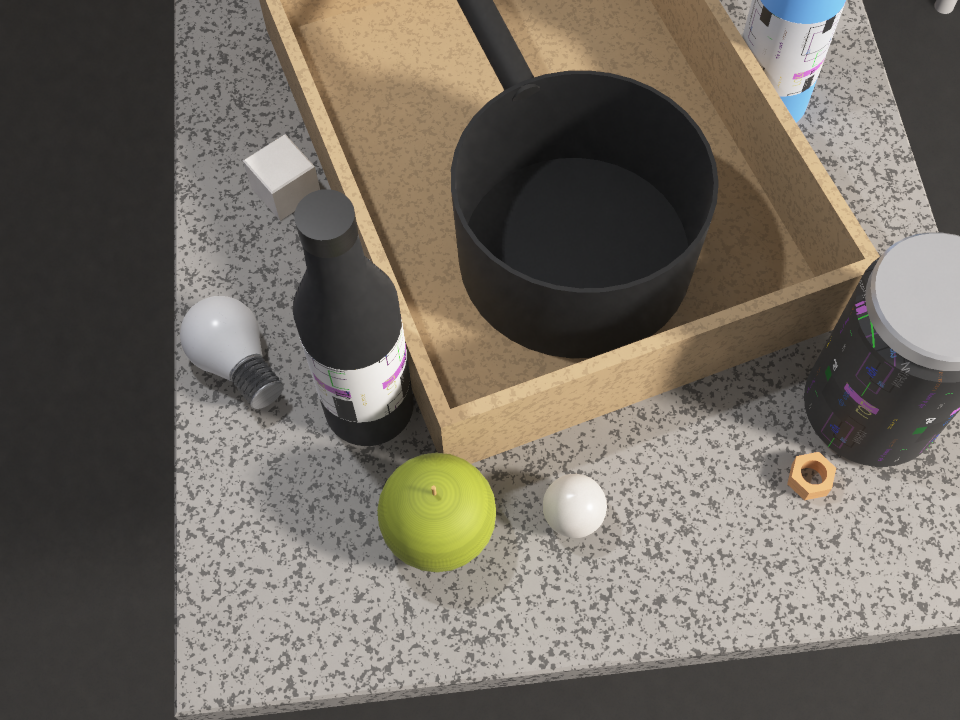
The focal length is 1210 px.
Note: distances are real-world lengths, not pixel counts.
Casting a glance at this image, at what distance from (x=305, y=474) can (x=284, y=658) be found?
119mm

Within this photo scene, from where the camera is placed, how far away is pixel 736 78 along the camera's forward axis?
2.799ft

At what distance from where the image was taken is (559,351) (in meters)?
0.809

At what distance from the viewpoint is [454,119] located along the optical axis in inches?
35.62

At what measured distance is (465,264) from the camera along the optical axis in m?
0.800

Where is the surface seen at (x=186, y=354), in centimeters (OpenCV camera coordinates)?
(-19.3, -0.4, 79.2)

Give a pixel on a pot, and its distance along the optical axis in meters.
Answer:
(576, 202), 0.866 meters

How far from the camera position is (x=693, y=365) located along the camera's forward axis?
2.573 feet

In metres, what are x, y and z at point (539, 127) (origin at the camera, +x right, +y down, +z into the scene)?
(0.042, -0.163, 0.846)

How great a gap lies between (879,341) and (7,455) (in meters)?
1.168

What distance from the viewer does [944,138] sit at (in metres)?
1.695

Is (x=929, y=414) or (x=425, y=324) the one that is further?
(x=425, y=324)

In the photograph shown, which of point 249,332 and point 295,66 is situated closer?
point 249,332

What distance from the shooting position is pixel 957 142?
1.692 m

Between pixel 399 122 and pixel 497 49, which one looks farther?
pixel 399 122

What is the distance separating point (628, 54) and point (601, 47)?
22 millimetres

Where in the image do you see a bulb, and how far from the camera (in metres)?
(230, 347), 0.777 metres

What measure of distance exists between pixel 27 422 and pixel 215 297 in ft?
2.747

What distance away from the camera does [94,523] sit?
4.792 ft
